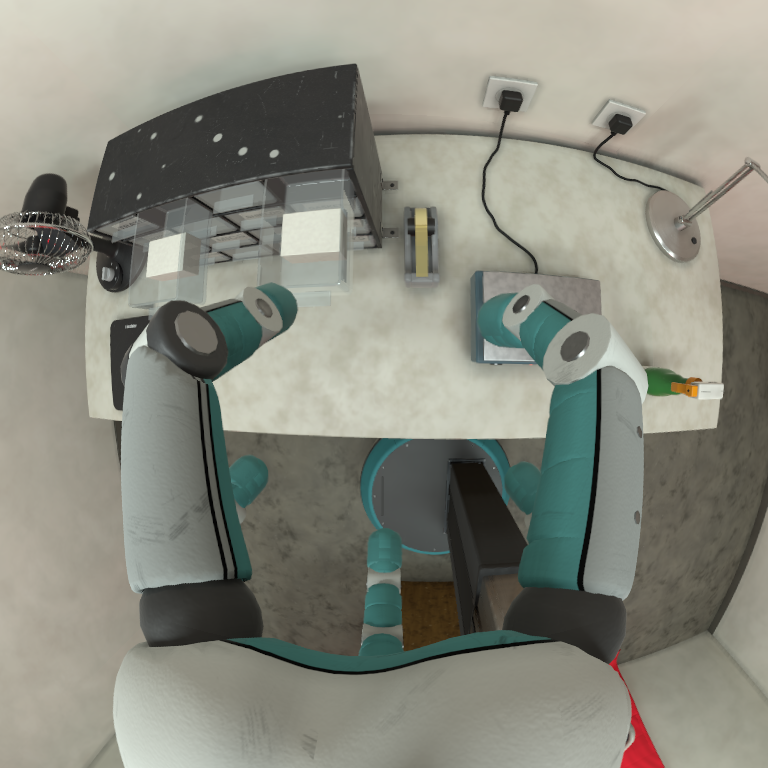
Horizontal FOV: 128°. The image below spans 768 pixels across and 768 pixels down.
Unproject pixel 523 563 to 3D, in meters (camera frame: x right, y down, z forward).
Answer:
(0.021, 0.027, 0.044)

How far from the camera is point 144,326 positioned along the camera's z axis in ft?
2.069

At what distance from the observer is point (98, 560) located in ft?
4.182

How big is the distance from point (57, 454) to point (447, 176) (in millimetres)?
1970

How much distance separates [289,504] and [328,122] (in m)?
1.601

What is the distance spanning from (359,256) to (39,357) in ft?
5.377

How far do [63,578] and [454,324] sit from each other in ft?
6.924

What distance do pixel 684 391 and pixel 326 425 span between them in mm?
616

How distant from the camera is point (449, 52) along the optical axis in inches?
13.09

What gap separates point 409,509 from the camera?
124.4 centimetres

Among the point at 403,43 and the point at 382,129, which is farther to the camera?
the point at 382,129

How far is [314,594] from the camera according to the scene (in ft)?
5.308

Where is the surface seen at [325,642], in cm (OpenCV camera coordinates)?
(-35.6, 157.2, 165.6)

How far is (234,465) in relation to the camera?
14.2 centimetres

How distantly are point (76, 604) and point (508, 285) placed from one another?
7.599 ft

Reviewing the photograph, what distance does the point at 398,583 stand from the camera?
0.148 m

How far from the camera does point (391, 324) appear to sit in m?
0.599

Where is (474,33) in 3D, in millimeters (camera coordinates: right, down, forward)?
(125, -486, 285)

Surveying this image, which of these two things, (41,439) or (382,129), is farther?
(41,439)

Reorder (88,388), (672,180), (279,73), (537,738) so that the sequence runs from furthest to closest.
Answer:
(88,388) → (672,180) → (279,73) → (537,738)

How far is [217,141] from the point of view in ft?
0.980

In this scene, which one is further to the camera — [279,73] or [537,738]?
[279,73]

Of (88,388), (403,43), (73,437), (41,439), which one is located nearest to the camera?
(403,43)
